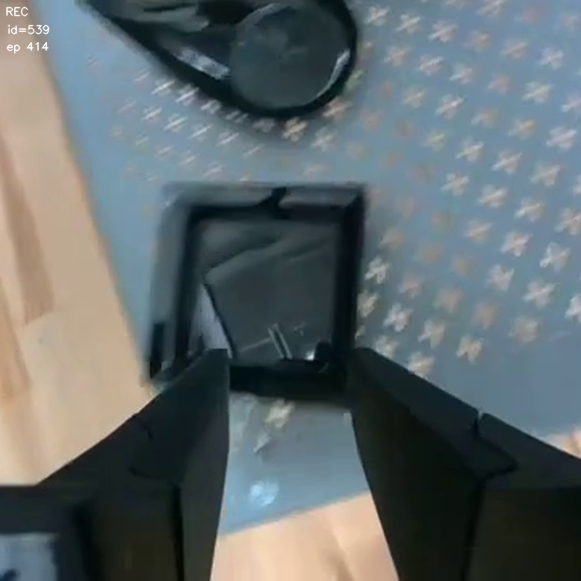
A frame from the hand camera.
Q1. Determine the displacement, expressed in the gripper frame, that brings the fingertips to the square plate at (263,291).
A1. About 0.006 m left, 0.002 m up and 0.047 m forward.

